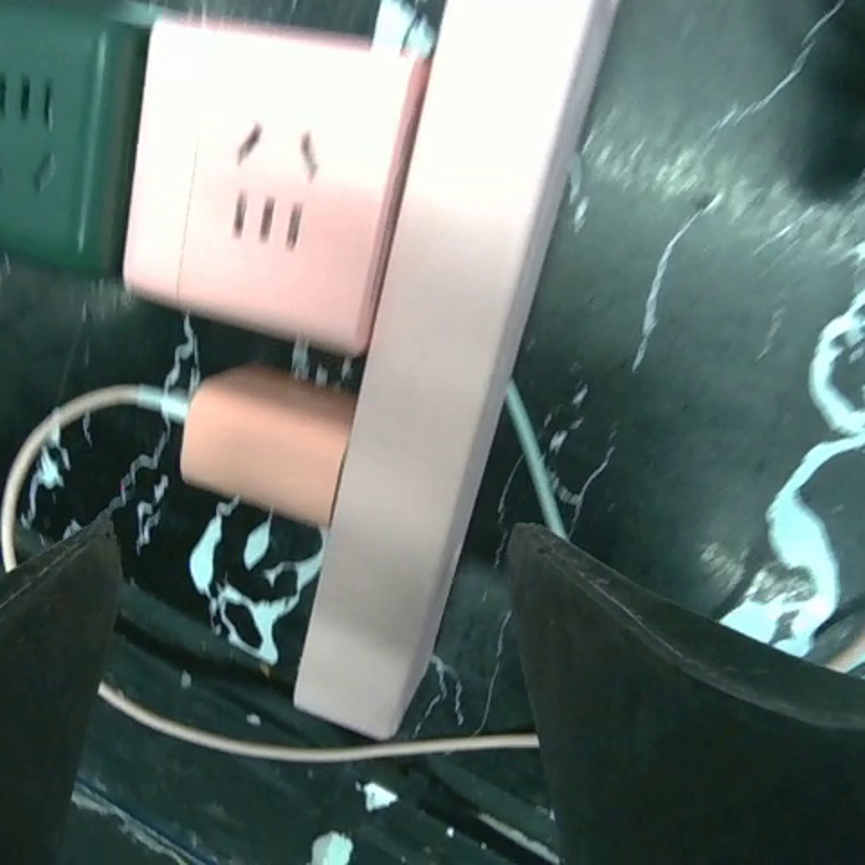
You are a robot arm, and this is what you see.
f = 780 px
hey, quick one: which side does the green adapter need to scoot toward to be centred horizontally in the picture? right
Would a person carrying the pink cube at (280, 109) over to the green adapter have to move it toward the right or the left side of the photo? left
Judging by the photo, is the green adapter more to the left or more to the right than the socket strip? left
